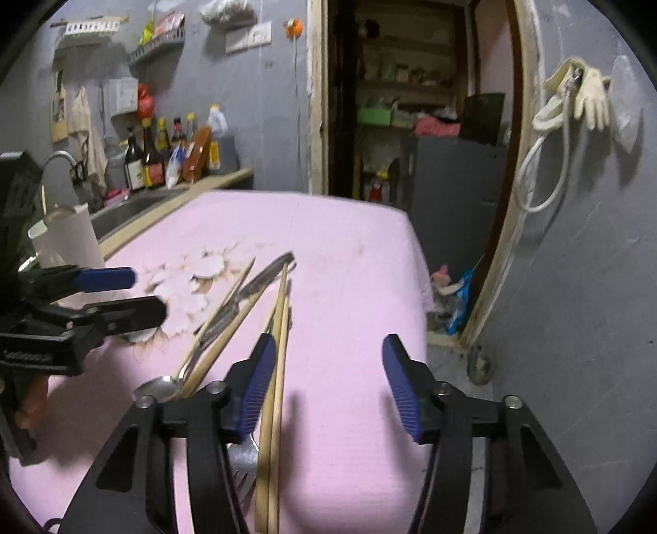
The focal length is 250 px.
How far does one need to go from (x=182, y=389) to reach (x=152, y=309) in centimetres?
7.7

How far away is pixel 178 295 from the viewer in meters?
0.247

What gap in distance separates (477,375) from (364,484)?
3.409 ft

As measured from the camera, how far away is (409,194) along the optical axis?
1161 mm

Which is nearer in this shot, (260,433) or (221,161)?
(260,433)

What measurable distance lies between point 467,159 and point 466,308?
2.269 feet

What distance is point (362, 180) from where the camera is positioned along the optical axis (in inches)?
71.57

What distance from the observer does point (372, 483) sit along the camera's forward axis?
10.7 cm

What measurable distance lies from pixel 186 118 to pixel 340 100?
3.308 feet

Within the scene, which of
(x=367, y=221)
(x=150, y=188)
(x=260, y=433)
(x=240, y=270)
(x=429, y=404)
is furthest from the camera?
(x=150, y=188)

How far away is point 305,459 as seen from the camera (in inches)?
4.79

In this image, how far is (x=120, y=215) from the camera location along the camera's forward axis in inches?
26.05

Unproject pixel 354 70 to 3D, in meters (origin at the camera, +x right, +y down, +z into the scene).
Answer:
(0.202, -1.432, 1.336)

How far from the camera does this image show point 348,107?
4.663 feet

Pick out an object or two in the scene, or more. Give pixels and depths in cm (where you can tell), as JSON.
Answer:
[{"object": "white holder", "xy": [68, 238]}, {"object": "fork", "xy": [242, 456], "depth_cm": 11.9}, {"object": "sink", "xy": [131, 205], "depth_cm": 67.3}]

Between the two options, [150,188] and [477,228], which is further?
[477,228]

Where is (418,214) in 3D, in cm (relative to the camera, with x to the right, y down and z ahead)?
(43.7, -28.2, 111.6)

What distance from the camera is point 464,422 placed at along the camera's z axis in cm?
5.6
